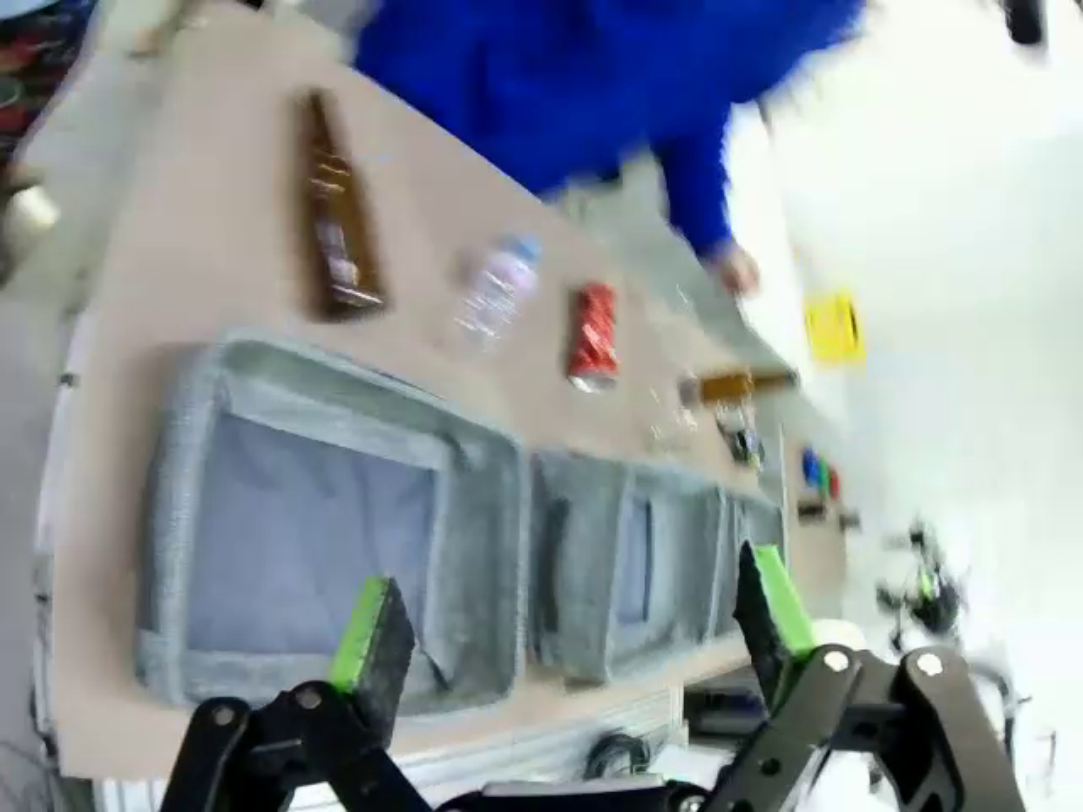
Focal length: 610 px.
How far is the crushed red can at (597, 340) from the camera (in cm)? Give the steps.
True size ≈ 13.1 cm
Edges: (590, 392), (605, 285)
Size in the image = √((605 − 590)² + (392 − 285)²) = 108 px
Distance from the camera = focal length × true size / size in the image = 610 × 13.1 / 108 = 74.0 cm
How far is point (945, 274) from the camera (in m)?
2.656
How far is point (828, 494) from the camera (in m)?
2.623
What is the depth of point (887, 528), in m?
3.110
